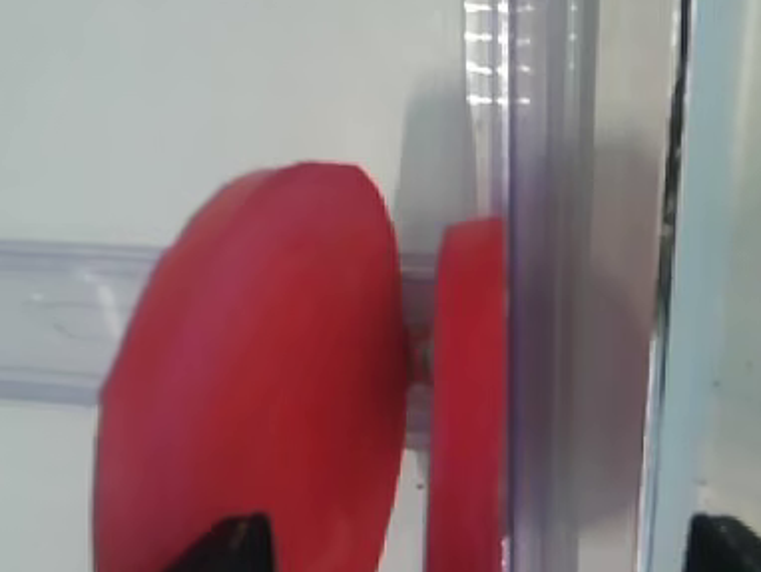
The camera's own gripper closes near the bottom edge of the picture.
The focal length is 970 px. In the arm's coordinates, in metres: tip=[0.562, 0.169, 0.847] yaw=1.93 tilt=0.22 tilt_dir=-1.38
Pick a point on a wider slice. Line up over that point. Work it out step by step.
Wider slice: pixel (257, 435)
Spot straight below the gripper: (476, 553)
Gap right in the image ≈ -0.026 m
Gap up in the image ≈ 0.016 m
Image right, in the arm's axes = (cos(yaw), sin(yaw)) = (cos(1.93), sin(1.93)) = (-0.352, 0.936)
Image up, in the arm's axes = (-sin(yaw), cos(yaw)) = (-0.936, -0.352)
Move = gap right * image right + gap up * image up = -0.026 * (-0.352, 0.936) + 0.016 * (-0.936, -0.352) = (-0.006, -0.030) m
Goal = tip + move = (0.562, 0.169) + (-0.006, -0.030) = (0.556, 0.139) m
Length of the move = sqrt((-0.006)^2 + (-0.030)^2) = 0.031 m
Lined up already (within 0.02 m)? 0.031 >= 0.02, so no
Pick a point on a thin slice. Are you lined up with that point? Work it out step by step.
Thin slice: pixel (467, 495)
Spot straight below the gripper: (476, 553)
Gap right in the image ≈ 0.002 m
Gap up in the image ≈ 0.015 m
Image right, in the arm's axes = (cos(yaw), sin(yaw)) = (cos(1.93), sin(1.93)) = (-0.352, 0.936)
Image up, in the arm's axes = (-sin(yaw), cos(yaw)) = (-0.936, -0.352)
Move = gap right * image right + gap up * image up = 0.002 * (-0.352, 0.936) + 0.015 * (-0.936, -0.352) = (-0.015, -0.003) m
Goal = tip + move = (0.562, 0.169) + (-0.015, -0.003) = (0.547, 0.166) m
Length of the move = sqrt((-0.015)^2 + (-0.003)^2) = 0.015 m
Lined up (within 0.02 m)? 0.015 < 0.02, so yes
